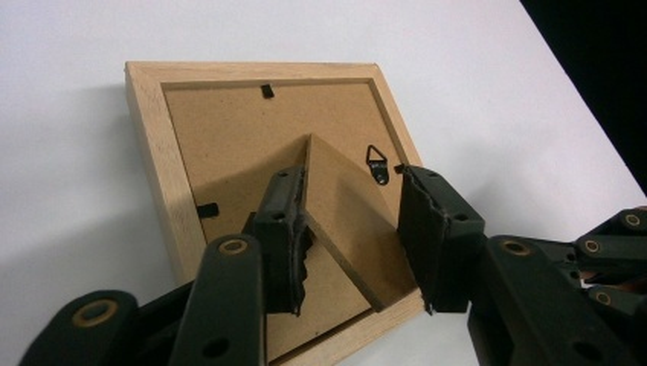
Where along the depth axis is the spot at pixel [139, 127], counting from the camera? Answer: 11.9 cm
Estimate depth: the spot at pixel [6, 255]. Answer: 10.3 cm
Could you estimate how far the spot at pixel [452, 84] is from the camera? Answer: 26.2 cm
Less than 4 cm from the camera: is that where the spot at pixel [511, 322] is? Answer: No
Would the spot at pixel [482, 244] be more than 4.3 cm from the camera in this shot? Answer: Yes
